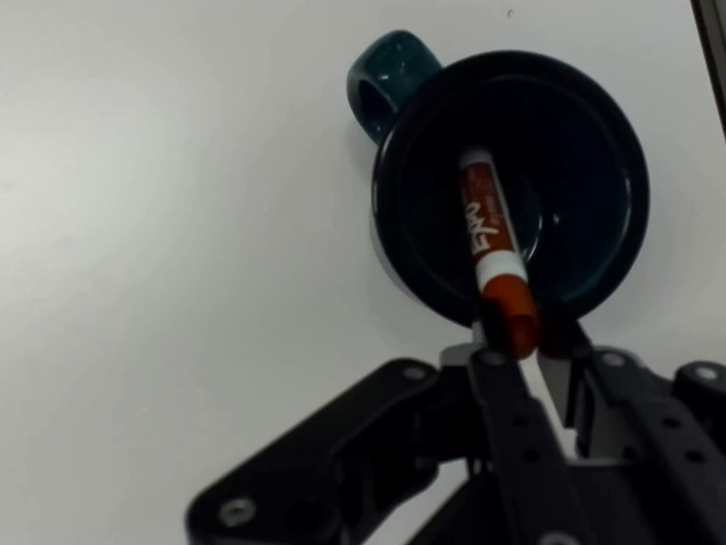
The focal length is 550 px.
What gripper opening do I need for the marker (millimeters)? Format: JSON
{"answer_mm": 18}
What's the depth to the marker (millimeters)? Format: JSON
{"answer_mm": 192}
